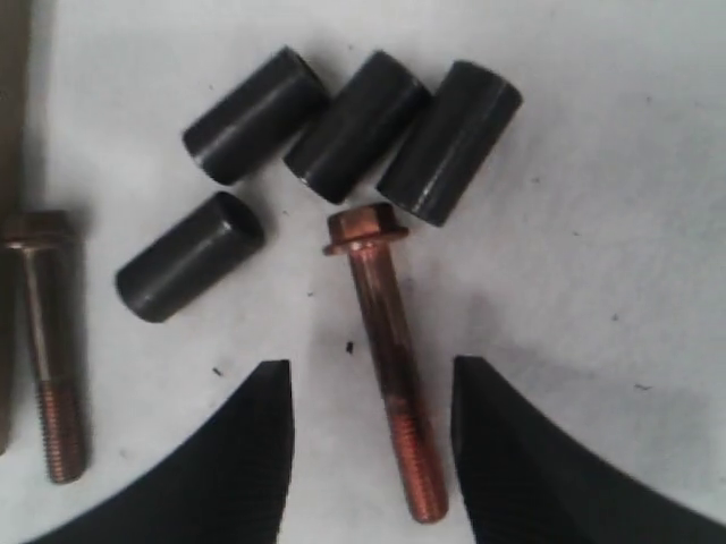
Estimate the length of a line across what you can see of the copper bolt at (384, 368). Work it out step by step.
Actual size: about 6.3 cm
Opposite edges: (361, 207), (401, 479)
Size in the image = sqrt((401 - 361)^2 + (479 - 207)^2) = 275 px
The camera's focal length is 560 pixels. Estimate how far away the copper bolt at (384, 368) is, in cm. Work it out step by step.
Distance from the camera = focal length * actual size / size in the image = 560 * 6.3 / 275 = 12.8 cm
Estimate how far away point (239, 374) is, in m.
0.147
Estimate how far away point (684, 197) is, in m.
0.124
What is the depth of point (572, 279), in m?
0.129
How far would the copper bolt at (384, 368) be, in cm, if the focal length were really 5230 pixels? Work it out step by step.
Distance from the camera = focal length * actual size / size in the image = 5230 * 6.3 / 275 = 119.8 cm
